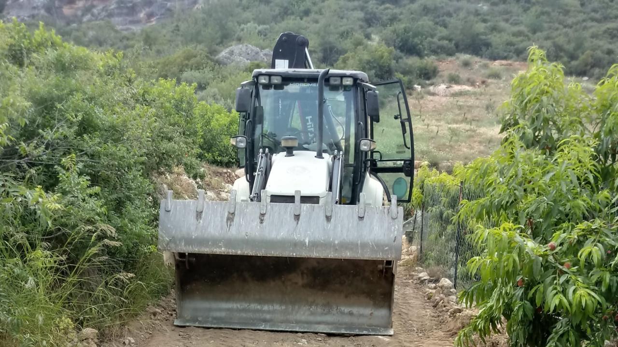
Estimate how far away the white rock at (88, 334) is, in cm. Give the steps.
Opposite edges: (79, 334), (98, 333)
True size ≈ 16.2 cm
Size in the image = √((98 - 79)² + (334 - 333)²) = 19 px
Focal length ≈ 630 px
Distance = focal length · true size / size in the image = 630 · 16.2 / 19 = 537.2 cm
